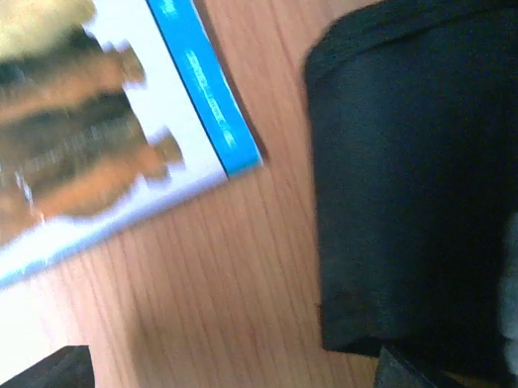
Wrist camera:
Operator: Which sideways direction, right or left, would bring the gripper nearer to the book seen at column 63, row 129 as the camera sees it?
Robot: Left.
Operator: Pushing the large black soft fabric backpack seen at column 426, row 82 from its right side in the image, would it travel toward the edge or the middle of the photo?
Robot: The middle.
